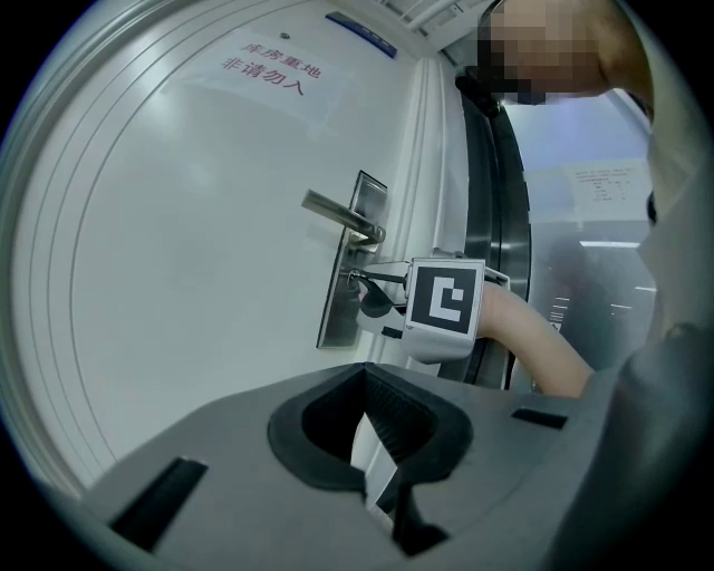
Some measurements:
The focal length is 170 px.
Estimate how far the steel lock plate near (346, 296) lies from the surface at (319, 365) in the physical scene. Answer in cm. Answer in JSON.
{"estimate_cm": 13}
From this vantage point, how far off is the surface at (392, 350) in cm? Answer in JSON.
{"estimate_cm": 31}
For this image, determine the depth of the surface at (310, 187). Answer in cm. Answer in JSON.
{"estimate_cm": 25}
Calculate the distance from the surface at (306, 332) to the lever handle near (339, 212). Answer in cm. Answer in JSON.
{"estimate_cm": 19}
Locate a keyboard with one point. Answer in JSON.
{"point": null}
